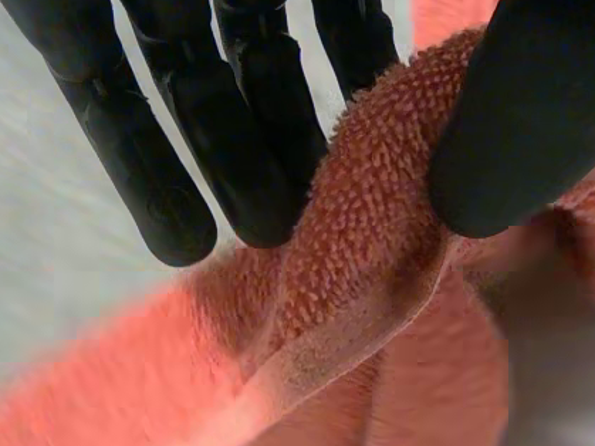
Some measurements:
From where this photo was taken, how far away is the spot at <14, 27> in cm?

64.3 centimetres

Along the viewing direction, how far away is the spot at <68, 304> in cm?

66.5 centimetres

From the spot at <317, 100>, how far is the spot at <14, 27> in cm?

37.3 centimetres

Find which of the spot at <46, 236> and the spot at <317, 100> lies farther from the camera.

the spot at <317, 100>

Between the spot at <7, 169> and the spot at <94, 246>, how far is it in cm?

12.4 centimetres

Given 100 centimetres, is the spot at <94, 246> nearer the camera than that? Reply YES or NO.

YES

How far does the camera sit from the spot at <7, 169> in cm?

64.0 centimetres

